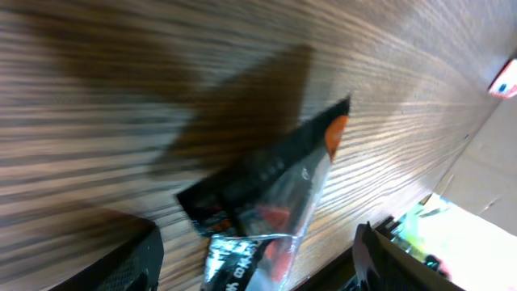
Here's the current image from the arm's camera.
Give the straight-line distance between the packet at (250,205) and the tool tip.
The packet at (250,205) is 0.7 in away.
